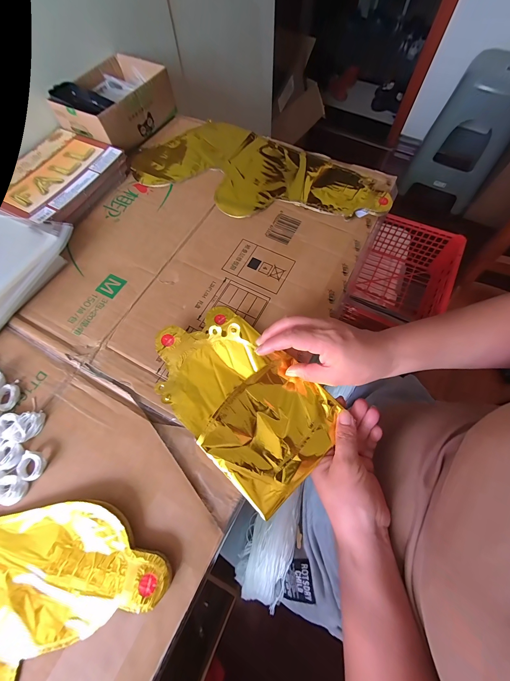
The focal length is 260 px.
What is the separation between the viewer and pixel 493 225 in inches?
62.53

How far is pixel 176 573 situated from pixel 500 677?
235 millimetres

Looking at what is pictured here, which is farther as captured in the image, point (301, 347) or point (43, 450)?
point (43, 450)

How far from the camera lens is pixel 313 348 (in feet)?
0.855

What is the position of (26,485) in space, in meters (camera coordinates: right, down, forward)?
(-0.242, 0.153, 0.275)

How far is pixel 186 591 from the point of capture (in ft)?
0.802

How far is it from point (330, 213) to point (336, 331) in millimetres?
264

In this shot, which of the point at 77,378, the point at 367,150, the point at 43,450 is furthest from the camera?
the point at 367,150

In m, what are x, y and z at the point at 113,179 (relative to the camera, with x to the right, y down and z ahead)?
(-0.249, -0.282, 0.458)

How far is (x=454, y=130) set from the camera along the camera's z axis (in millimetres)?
1536

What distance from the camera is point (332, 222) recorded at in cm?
42.1

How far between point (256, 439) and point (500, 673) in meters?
0.206

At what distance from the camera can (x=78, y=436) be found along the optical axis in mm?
299

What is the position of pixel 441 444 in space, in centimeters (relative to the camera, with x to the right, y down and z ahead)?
(19.6, 10.9, 27.3)

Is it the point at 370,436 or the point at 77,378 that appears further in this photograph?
the point at 77,378

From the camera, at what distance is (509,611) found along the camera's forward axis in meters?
0.141

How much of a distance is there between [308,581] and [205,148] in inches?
28.25

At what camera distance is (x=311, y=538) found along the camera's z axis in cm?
36.9

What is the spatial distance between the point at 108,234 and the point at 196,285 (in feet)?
0.613

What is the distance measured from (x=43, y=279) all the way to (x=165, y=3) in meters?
0.652

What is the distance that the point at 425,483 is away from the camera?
0.257 metres

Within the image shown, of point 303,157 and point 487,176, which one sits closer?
point 303,157

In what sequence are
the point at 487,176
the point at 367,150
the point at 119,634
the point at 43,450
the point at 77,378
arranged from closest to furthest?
the point at 119,634 < the point at 43,450 < the point at 77,378 < the point at 487,176 < the point at 367,150
